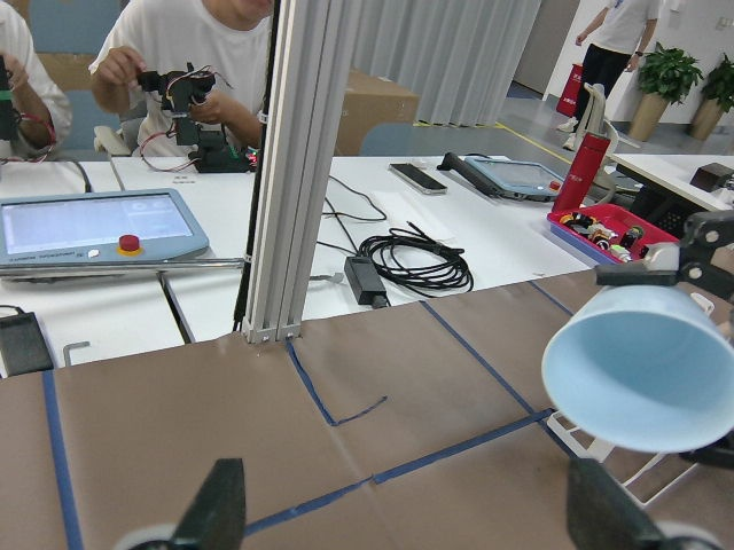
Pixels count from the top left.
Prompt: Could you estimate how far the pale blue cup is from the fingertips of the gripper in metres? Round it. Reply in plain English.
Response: Distance from the fingertips to the pale blue cup: 0.23 m.

